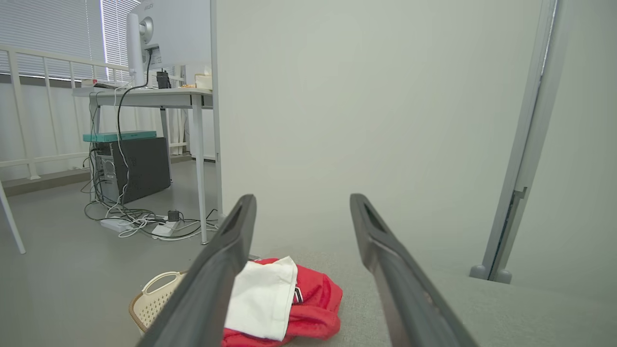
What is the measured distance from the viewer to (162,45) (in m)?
1.303

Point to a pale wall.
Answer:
(338,96)

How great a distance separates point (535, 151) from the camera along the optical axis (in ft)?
2.046

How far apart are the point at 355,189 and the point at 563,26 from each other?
696 millimetres

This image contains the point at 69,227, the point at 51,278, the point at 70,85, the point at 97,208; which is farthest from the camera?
the point at 70,85

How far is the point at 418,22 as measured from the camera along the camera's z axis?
65.2 centimetres

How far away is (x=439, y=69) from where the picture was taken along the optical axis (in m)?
0.660

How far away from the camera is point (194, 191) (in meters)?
2.237

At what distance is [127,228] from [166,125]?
1183mm

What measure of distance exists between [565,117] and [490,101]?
18.4 cm

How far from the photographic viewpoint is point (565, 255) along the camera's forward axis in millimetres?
647

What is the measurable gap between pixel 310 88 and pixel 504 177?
64.7 cm

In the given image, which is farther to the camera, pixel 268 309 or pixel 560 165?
pixel 560 165

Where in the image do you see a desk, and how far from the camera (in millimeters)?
(145, 93), 1205 millimeters

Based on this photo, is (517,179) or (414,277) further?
(517,179)

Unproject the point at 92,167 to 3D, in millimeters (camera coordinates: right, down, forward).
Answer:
(-1589, -120, 1686)

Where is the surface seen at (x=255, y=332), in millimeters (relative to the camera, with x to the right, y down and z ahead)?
(-63, 177, 279)

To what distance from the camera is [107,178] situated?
1672 millimetres

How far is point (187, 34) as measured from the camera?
1.235 m
